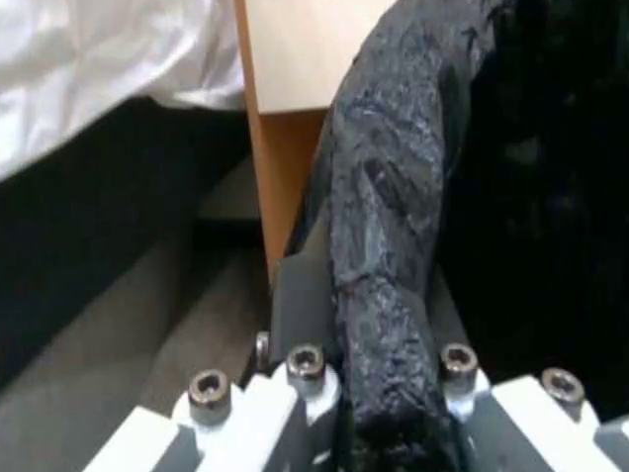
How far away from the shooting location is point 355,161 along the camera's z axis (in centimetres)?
11.2

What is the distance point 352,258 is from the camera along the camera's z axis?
0.334 ft

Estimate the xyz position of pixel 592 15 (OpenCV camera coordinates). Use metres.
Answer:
(0.090, -0.053, 0.157)

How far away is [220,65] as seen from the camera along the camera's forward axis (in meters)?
0.60

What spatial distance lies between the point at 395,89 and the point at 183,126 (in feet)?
1.68

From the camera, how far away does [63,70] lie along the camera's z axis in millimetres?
343

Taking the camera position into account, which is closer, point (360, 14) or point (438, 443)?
point (438, 443)

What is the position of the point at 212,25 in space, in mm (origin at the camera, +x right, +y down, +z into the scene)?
(-119, -184, 565)

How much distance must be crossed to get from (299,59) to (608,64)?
402 mm

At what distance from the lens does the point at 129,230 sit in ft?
1.68

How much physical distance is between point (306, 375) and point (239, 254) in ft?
2.95

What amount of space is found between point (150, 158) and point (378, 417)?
0.50 meters

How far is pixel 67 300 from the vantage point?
0.43m

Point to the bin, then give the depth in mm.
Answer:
[623, 192], 190 mm

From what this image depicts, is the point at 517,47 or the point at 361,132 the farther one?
the point at 517,47

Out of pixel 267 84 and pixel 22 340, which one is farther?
pixel 267 84

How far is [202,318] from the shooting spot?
2.699ft

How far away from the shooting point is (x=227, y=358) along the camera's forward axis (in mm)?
724
